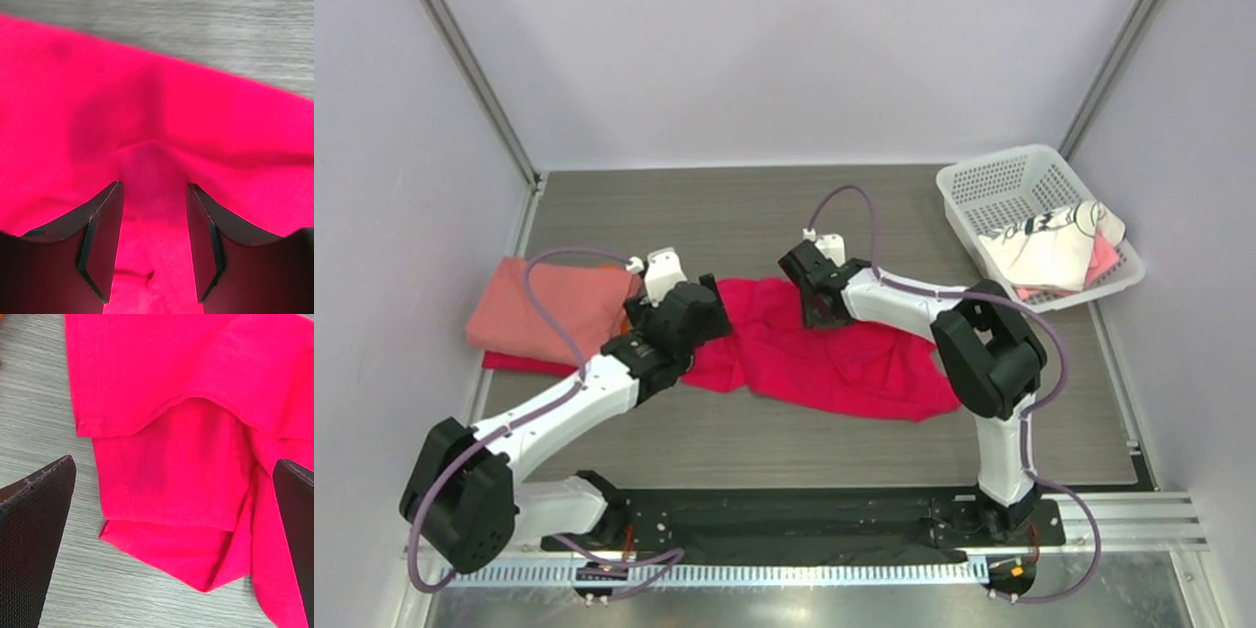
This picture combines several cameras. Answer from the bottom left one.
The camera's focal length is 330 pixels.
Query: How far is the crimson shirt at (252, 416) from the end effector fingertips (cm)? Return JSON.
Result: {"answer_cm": 10.5}
